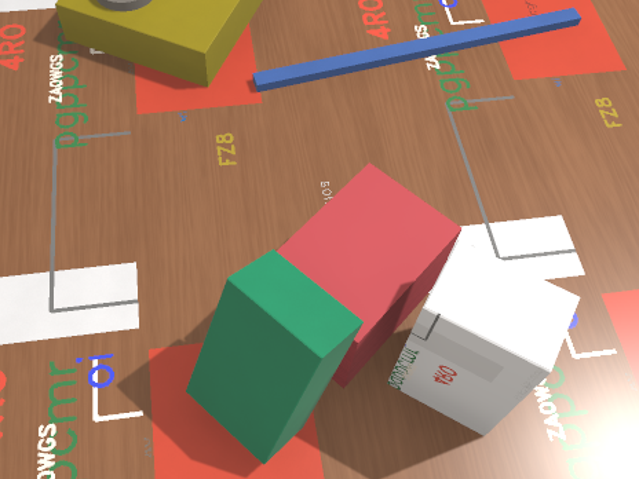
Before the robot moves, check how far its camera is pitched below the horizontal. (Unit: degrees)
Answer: 60°.
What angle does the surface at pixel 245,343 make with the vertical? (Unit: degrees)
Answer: 25°.
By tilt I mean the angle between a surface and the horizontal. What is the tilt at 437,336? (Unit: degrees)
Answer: 90°.
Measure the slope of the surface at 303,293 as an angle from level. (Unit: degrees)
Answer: 25°.
